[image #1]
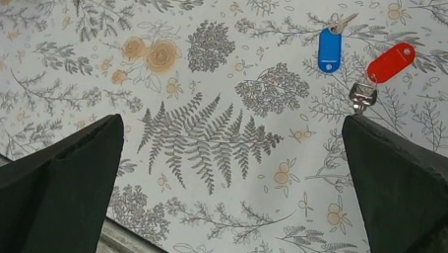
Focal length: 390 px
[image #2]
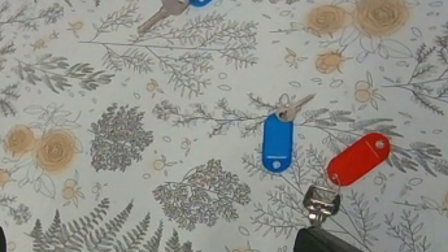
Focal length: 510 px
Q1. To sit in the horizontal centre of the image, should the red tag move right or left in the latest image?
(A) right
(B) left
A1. (B)

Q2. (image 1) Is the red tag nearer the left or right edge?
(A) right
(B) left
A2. (A)

